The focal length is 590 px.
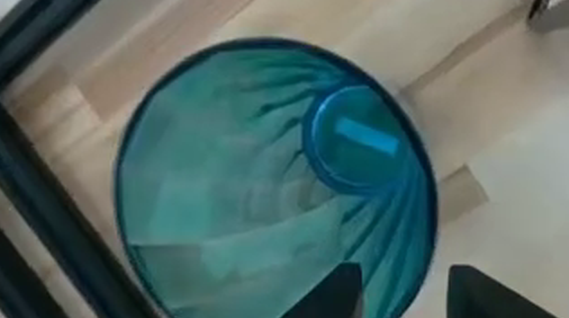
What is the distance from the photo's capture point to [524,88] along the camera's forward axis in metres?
0.285

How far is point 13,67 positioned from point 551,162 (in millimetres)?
313

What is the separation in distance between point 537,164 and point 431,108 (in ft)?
0.204

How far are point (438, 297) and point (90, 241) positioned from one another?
215mm

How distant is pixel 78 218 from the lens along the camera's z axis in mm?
378

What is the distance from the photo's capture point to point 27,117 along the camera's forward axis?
38.2 centimetres

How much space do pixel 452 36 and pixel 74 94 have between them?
225 millimetres

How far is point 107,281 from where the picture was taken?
371 millimetres

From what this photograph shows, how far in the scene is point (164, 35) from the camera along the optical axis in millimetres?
344

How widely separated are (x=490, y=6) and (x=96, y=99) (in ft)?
0.762

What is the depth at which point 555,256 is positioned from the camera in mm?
294

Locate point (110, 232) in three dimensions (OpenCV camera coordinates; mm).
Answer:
(-108, 47, 380)

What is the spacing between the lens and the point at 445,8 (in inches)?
11.48

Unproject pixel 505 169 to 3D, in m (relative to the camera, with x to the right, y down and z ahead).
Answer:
(0.116, 0.006, 0.295)

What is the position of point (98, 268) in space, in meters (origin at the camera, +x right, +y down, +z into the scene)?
(-0.114, 0.068, 0.372)

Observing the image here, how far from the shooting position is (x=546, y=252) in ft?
0.969

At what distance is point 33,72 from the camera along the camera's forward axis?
0.374 m
